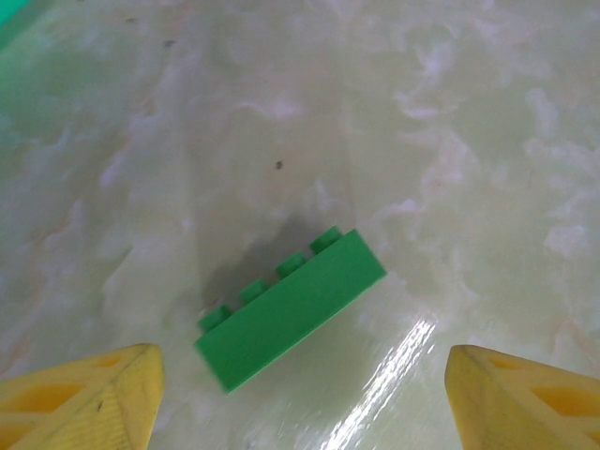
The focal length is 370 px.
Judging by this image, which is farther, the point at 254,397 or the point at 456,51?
the point at 456,51

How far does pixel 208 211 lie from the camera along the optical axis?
150 millimetres

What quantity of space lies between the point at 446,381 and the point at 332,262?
4.7cm

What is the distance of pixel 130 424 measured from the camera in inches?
3.06

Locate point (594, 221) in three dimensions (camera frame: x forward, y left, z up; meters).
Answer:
(0.170, -0.138, 0.001)

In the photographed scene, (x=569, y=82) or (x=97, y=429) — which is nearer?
(x=97, y=429)

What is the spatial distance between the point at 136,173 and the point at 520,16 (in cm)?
20.0

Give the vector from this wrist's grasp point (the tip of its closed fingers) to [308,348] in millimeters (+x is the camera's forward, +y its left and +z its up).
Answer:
(51, -2, -19)

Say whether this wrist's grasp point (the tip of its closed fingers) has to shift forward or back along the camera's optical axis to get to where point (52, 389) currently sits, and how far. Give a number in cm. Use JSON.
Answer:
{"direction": "back", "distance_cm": 2.3}

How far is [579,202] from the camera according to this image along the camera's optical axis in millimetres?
171

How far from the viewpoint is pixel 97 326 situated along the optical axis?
13.8 cm

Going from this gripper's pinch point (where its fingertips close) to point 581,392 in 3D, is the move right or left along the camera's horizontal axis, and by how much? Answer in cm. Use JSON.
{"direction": "right", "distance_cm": 5.2}

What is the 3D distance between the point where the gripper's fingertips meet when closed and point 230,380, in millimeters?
33

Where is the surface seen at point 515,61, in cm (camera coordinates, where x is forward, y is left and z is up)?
(17.9, -10.6, 8.0)

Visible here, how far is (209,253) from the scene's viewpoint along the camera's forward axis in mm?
147

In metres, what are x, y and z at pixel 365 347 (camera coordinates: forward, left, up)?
(0.149, -0.026, -0.050)

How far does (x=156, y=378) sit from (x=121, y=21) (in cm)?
14.9

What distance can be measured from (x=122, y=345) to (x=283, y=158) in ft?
0.318

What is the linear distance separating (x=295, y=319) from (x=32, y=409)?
0.226 ft

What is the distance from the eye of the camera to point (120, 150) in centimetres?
14.9

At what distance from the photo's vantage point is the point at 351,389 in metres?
0.145

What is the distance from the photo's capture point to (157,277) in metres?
0.143

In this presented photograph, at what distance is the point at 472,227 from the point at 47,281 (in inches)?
6.89

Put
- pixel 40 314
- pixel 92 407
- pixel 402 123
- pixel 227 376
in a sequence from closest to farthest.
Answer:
pixel 92 407 < pixel 227 376 < pixel 40 314 < pixel 402 123

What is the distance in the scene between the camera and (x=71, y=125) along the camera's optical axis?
149 mm

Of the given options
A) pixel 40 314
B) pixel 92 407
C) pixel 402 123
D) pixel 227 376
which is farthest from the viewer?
pixel 402 123

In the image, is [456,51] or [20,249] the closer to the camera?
[20,249]
